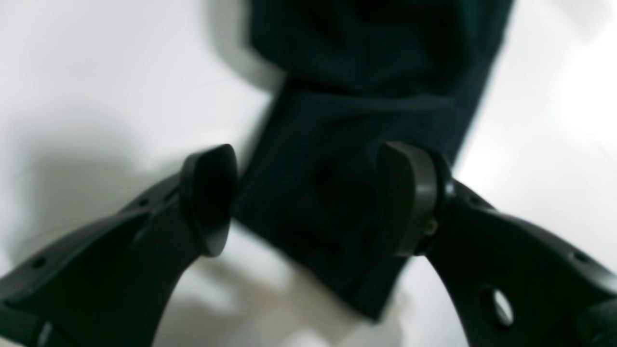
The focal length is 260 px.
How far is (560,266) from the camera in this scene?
0.164 ft

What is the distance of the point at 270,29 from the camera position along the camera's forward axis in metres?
0.141

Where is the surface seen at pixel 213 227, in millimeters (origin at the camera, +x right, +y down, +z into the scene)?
(-33, 17, 87)

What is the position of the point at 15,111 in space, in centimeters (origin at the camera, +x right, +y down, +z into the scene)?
(-13.6, -3.0, 11.7)

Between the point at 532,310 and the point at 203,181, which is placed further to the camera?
the point at 203,181

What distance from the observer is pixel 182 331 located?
10.8 cm

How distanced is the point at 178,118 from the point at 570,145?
0.219m

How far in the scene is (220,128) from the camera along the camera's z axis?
12.9 centimetres

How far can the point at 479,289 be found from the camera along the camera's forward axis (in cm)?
6.8

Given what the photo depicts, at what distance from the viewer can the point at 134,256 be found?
63 mm

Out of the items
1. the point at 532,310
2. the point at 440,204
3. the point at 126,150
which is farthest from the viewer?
the point at 126,150

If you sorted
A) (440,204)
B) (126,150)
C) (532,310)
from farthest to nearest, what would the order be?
(126,150) > (440,204) > (532,310)

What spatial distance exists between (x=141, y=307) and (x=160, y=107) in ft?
0.312

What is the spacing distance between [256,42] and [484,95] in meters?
0.136

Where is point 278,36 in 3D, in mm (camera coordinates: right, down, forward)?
(-19, -75, 140)

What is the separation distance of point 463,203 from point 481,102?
113mm

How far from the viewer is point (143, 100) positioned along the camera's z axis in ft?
0.416

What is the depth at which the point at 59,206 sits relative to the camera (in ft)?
0.360

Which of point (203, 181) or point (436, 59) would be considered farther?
point (436, 59)

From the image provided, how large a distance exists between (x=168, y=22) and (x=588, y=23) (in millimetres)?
286

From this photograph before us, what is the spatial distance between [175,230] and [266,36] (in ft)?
0.368

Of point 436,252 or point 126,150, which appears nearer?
point 436,252

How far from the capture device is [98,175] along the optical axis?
115 millimetres
